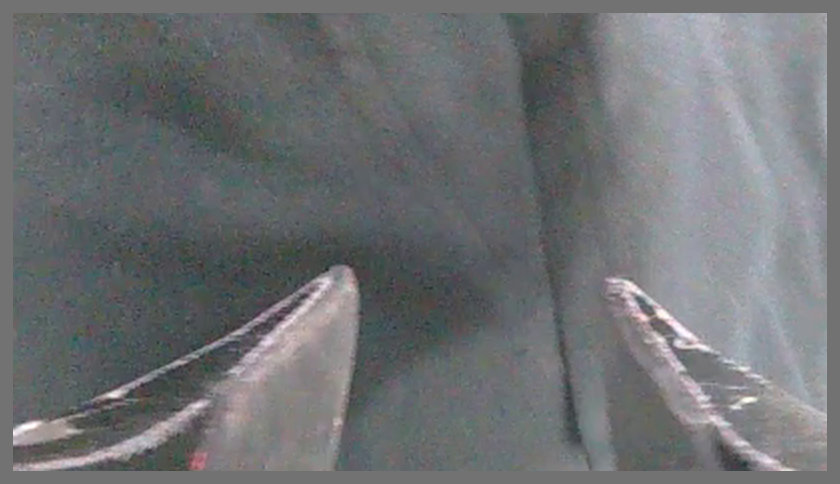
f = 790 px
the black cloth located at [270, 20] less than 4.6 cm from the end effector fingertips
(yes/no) No
